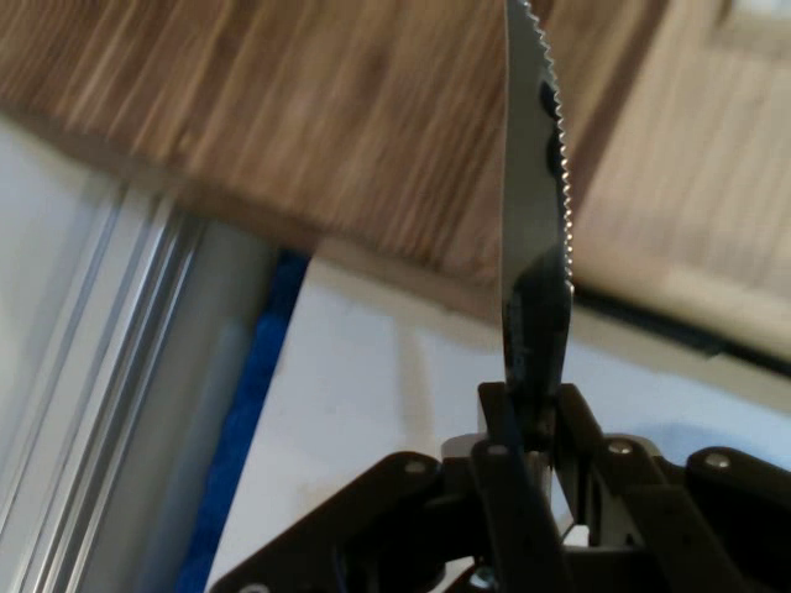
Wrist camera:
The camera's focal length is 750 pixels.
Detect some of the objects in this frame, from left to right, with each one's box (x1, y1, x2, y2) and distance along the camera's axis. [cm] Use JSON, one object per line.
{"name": "brown wooden board", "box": [0, 0, 665, 318], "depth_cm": 37.8}
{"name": "blue tape strip", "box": [176, 252, 308, 593], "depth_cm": 73.2}

